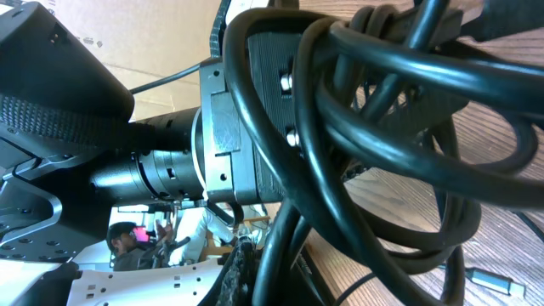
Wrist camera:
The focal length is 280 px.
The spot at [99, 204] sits 6.9 in from the camera.
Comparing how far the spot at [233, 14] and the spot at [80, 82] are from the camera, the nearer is the spot at [80, 82].
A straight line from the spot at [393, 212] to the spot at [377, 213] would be 1.1 in long.
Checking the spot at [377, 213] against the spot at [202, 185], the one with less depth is the spot at [202, 185].
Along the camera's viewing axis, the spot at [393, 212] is 13.8 in out.
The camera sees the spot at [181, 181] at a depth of 5.9 in.
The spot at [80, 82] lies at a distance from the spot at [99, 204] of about 3.5 in.
